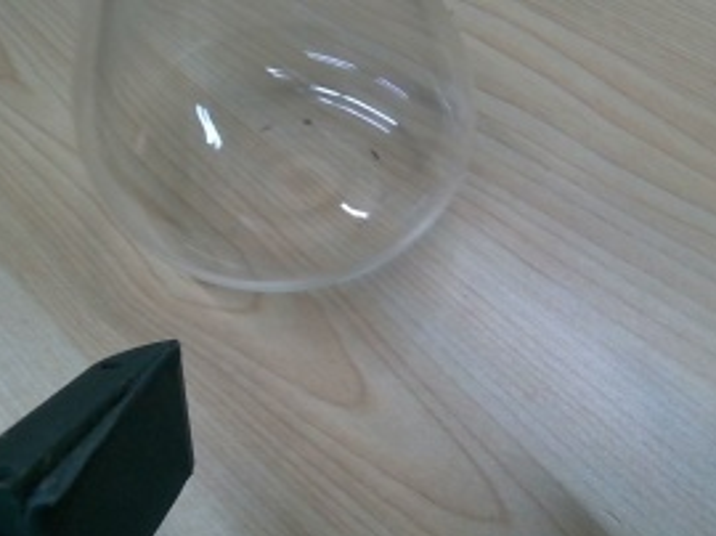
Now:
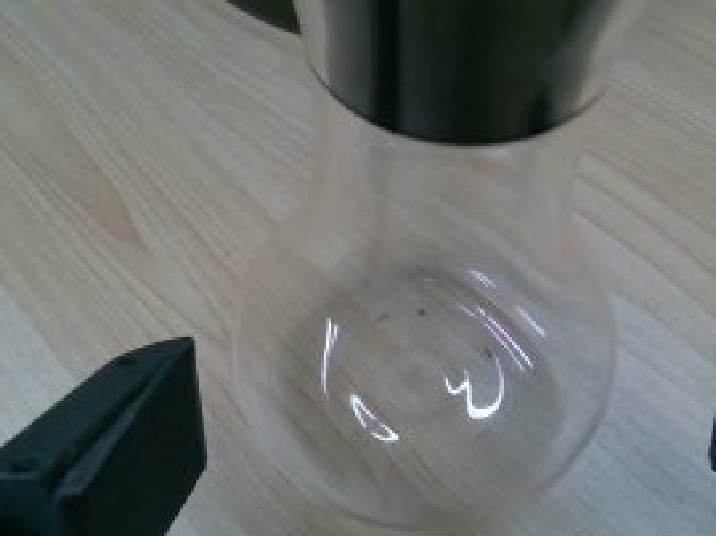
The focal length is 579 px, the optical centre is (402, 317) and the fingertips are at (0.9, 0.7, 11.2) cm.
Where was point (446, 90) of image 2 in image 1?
out of view
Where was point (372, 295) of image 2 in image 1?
[253, 107]
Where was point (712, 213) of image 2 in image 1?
[609, 32]
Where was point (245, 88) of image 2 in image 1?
out of view
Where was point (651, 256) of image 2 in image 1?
[545, 69]
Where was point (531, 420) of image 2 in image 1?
[409, 208]
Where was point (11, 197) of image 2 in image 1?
out of view
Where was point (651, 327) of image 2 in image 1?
[542, 129]
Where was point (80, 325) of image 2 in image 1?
out of view
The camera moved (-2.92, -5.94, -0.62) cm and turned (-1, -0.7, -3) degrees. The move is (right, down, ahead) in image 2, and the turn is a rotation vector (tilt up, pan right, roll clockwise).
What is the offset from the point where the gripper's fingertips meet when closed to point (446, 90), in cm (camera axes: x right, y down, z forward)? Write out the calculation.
In image 1: out of view, so can't triangulate
Depth ≈ 9.2 cm
Right of the camera = (x − centre x) × depth ÷ focal length = (446 − 402) × 9.2 ÷ 579 = 0.7 cm
Down from the camera = (y − centre y) × depth ÷ focal length = (90 − 317) × 9.2 ÷ 579 = -3.6 cm
Offset = (right, down, depth) − fingertips = (0.7, -3.6, 9.2) − (0.9, 0.7, 11.2) = (-0.2, -4.3, -2.0) cm
Would the fingertips close on that exact spot? no
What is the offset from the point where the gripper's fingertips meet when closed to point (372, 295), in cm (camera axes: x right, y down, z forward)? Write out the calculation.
In image 1: (253, 107)
Lens distortion: small
Without the rotation = (253, 107) rotated by (1, 0.7, 3) degrees = (271, 89)
Disparity in y = 89 − 295 = -206 px
Pixels from centre = 89 − 317 = -228 px
Depth = (focal length × move down − pixels from centre × move ahead) ÷ disparity = (579 × (-5.94) − (-228) × (-0.62)) ÷ (-206) = (-3439.26 − 141.36) ÷ (-206) = -3580.62 ÷ (-206) = 17.4 cm
Right of the camera = (x − centre x) × depth ÷ focal length = (372 − 402) × 17.4 ÷ 579 = -0.9 cm
Down from the camera = (y − centre y) × depth ÷ focal length = (295 − 317) × 17.4 ÷ 579 = -0.7 cm
Offset = (right, down, depth) − fingertips = (-0.9, -0.7, 17.4) − (0.9, 0.7, 11.2) = (-1.8, -1.4, 6.2) cm
Would the fingertips close on that exact spot? no
